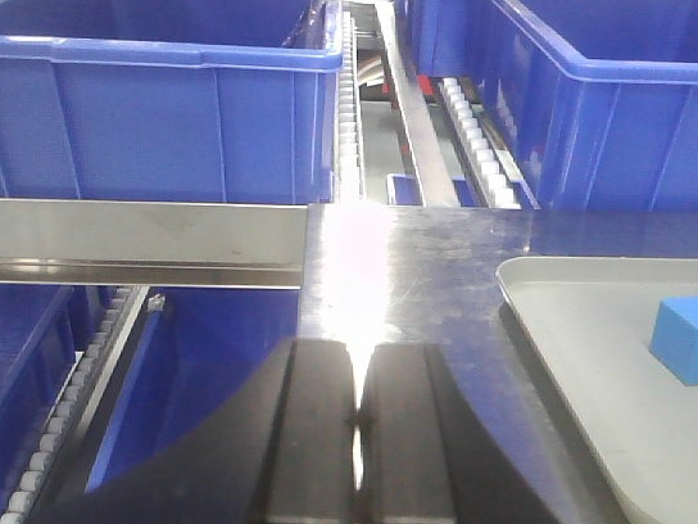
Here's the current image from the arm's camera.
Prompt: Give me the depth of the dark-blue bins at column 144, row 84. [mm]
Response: about 529 mm

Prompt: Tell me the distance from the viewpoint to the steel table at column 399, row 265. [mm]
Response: about 480 mm

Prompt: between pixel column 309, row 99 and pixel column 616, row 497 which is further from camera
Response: pixel column 309, row 99

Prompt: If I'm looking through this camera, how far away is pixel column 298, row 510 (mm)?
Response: about 77 mm

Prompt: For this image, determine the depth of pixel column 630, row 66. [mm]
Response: about 529 mm

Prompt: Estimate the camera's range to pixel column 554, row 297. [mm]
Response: about 441 mm

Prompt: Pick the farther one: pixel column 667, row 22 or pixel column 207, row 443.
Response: pixel column 667, row 22

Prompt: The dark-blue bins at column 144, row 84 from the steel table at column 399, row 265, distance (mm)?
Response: about 263 mm

